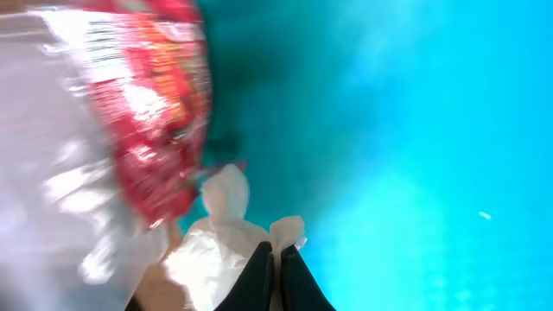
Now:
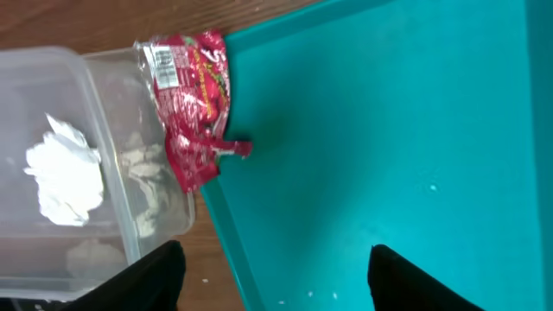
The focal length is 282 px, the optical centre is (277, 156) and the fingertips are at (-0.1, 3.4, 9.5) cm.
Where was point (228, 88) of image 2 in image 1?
[206, 76]
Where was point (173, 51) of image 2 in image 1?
[114, 21]
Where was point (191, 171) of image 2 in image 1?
[157, 199]
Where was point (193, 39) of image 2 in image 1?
[145, 3]
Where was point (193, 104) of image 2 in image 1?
[152, 105]
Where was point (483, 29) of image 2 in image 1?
out of view
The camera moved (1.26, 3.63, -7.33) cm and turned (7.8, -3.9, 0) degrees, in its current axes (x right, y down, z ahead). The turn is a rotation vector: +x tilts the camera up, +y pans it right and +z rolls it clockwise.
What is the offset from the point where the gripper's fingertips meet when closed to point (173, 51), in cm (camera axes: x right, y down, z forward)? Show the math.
Match in image 1: (114, 21)
Lens distortion: small
Corrected for the turn = (114, 21) rotated by (-7.8, 3.9, 0) degrees = (146, 69)
Shift in x = 146 - 173 = -27 px
Pixels from centre = 146 - 277 = -131 px
Depth = (focal length · move right - pixels from centre · move ahead) / shift = (282 · 1.26 - (-131) · (-7.33)) / (-27) = (355.32 - 960.23) / (-27) = -604.91 / (-27) = 22.4 cm
Right of the camera = (x - centre x) · depth / focal length = (173 - 277) · 22.4 / 282 = -8.3 cm
Down from the camera = (y - centre y) · depth / focal length = (51 - 156) · 22.4 / 282 = -8.3 cm
From the fingertips = (right, down, depth) - fingertips = (-8.3, -8.3, 22.4) - (-0.1, 3.4, 9.5) = (-8.2, -11.7, 12.9) cm
Between the fingers? no
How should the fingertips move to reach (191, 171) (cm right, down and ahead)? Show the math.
Match in image 1: (157, 199)
Lens distortion: small
Corrected for the turn = (157, 199) rotated by (-7.8, 3.9, 0) degrees = (176, 238)
Shift in y = 238 - 171 = 67 px
Pixels from centre = 238 - 156 = 82 px
Depth = (focal length · move down - pixels from centre · move ahead) / shift = (282 · 3.63 - 82 · (-7.33)) / 67 = (1023.66 - (-601.06)) / 67 = 1624.72 / 67 = 24.2 cm
Right of the camera = (x - centre x) · depth / focal length = (191 - 277) · 24.2 / 282 = -7.4 cm
Down from the camera = (y - centre y) · depth / focal length = (171 - 156) · 24.2 / 282 = 1.3 cm
From the fingertips = (right, down, depth) - fingertips = (-7.4, 1.3, 24.2) - (-0.1, 3.4, 9.5) = (-7.3, -2.1, 14.7) cm
Between the fingers? no
